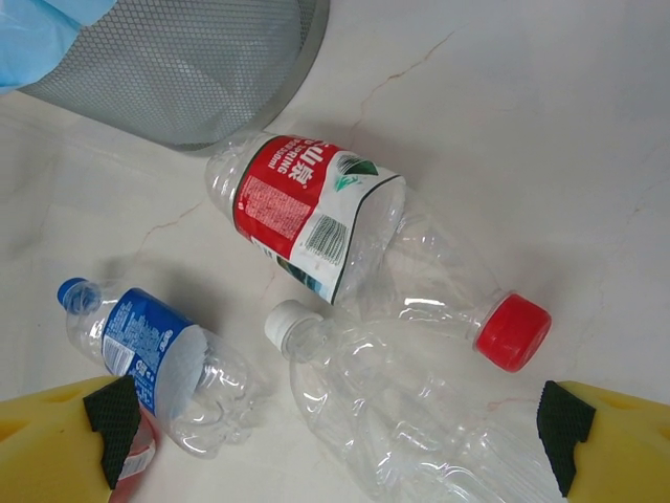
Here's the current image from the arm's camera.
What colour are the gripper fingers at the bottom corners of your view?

Yellow with dark pads

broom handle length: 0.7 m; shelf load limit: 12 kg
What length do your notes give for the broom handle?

0.7 m

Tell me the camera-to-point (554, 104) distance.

0.220 m.

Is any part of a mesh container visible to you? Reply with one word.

Yes

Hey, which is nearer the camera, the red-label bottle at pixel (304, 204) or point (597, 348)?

Point (597, 348).

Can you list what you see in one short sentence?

I see several clear plastic bottles, a grey mesh bin with a blue bag, and two gripper fingers on a pale marbled surface.

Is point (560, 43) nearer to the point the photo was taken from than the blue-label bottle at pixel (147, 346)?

Yes.

